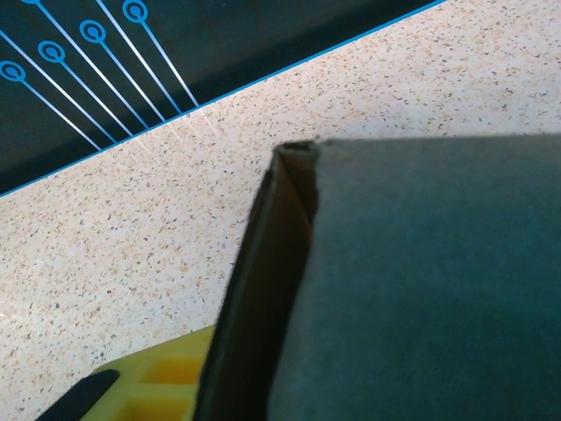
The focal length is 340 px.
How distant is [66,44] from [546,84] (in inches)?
13.56

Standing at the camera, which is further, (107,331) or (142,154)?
(142,154)

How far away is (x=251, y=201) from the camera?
0.806 feet

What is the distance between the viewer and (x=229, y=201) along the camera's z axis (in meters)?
0.252

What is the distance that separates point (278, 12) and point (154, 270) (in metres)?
0.228

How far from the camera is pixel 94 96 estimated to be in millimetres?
297

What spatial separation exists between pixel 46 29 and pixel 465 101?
306mm

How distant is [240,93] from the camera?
1.001ft

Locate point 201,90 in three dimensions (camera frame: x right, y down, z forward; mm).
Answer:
(-74, -112, 319)

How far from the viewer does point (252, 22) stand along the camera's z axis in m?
0.283

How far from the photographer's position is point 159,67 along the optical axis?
0.292m

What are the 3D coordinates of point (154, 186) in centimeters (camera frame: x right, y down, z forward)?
(-10.4, -1.9, 28.1)

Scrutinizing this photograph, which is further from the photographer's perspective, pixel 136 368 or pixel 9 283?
pixel 9 283

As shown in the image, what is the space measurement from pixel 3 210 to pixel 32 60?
151mm

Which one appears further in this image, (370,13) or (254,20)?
(370,13)

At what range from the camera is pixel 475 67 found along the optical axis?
245 mm

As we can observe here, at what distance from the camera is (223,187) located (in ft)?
0.852
